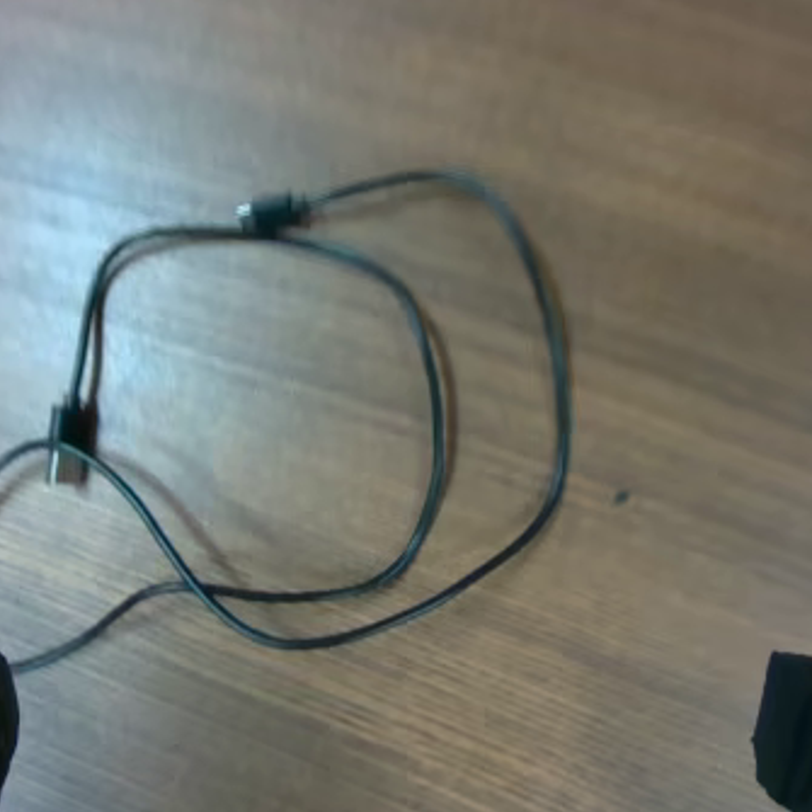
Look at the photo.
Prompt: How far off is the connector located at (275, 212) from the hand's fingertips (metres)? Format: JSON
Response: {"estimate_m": 0.224}

